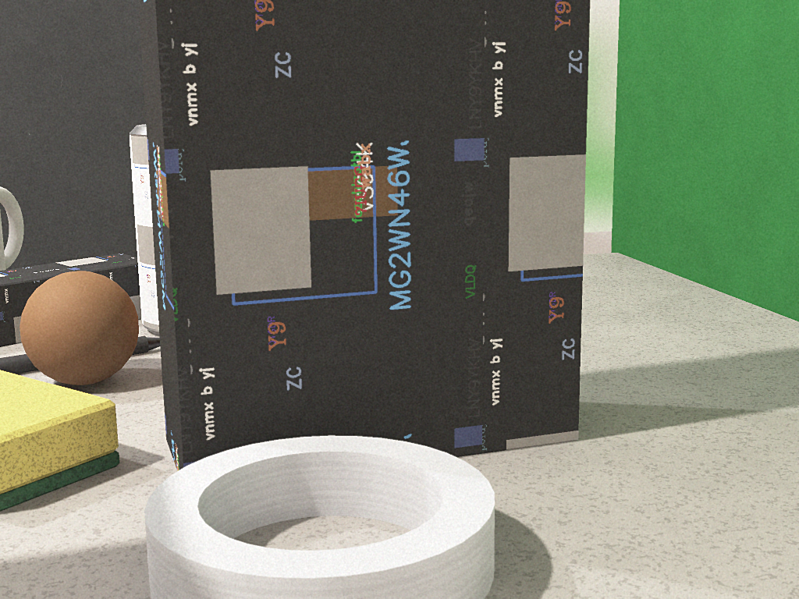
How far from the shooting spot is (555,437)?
1.419 ft

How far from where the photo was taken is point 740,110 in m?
0.679

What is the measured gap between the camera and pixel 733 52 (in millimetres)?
683

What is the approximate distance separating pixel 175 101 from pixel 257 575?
167mm

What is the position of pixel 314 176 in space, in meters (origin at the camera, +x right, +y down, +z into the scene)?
(-0.031, -0.044, 0.377)

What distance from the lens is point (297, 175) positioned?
1.230ft

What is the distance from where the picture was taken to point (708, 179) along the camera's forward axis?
72.4cm

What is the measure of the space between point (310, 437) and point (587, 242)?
5.018m

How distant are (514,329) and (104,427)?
0.542 feet

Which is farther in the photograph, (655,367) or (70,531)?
(655,367)

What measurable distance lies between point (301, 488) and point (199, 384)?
55 mm

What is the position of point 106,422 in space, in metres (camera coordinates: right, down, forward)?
(-0.114, 0.048, 0.406)

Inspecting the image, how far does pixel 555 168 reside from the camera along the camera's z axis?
40.7cm

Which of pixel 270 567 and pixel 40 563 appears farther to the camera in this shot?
pixel 40 563

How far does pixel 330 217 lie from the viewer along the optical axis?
382 mm

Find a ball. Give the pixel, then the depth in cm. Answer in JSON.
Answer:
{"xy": [79, 327], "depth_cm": 49.3}

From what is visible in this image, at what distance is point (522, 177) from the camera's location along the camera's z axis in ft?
1.323
